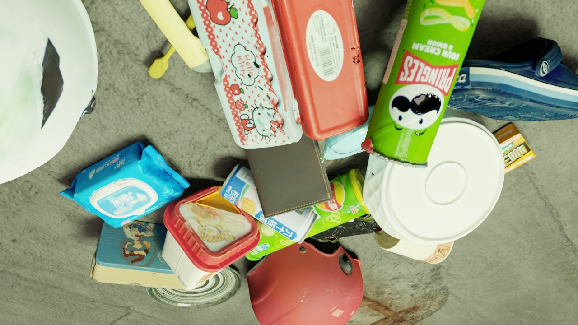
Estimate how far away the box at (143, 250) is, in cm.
66.3
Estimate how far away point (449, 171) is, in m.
0.550
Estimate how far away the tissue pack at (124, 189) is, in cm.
57.1
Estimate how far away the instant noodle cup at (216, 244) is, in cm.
60.8
